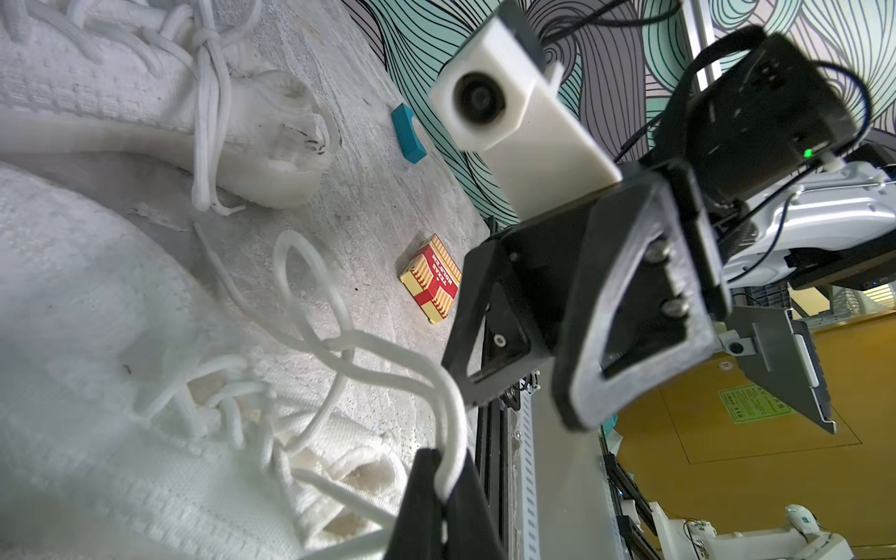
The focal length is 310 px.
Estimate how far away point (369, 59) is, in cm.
48.5
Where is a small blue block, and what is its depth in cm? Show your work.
Location: (402, 115)
Edge pixels: (398, 106), (417, 161)
Size in pixels = √((417 - 398)² + (161 - 106)²) = 58 px
Actual size ≈ 8.2 cm
Distance from the camera = focal length · actual size / size in pixels = 310 · 8.2 / 58 = 43.8 cm
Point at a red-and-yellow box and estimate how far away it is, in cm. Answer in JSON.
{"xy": [430, 276], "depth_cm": 35.3}
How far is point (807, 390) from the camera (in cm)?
54.9
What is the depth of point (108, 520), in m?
0.105
